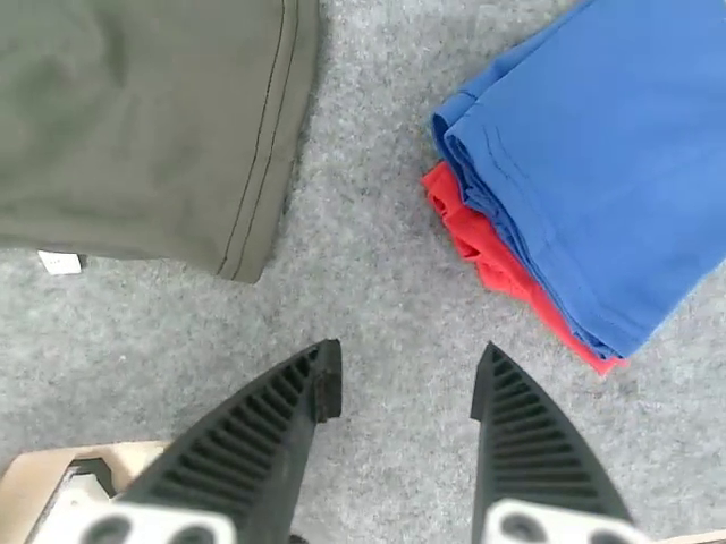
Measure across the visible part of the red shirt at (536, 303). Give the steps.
Real span ≈ 13.9 cm
Edges: (423, 177), (601, 374)
Apparent span = √((601 - 423)² + (374 - 177)²) = 266 px
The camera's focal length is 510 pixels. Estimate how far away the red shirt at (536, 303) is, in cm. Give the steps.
Distance from the camera = focal length · real span / apparent span = 510 · 13.9 / 266 = 26.7 cm
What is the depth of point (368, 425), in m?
0.258
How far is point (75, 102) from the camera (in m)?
0.227
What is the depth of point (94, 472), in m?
0.242
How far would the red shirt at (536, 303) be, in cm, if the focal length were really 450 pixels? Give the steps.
Distance from the camera = focal length · real span / apparent span = 450 · 13.9 / 266 = 23.5 cm
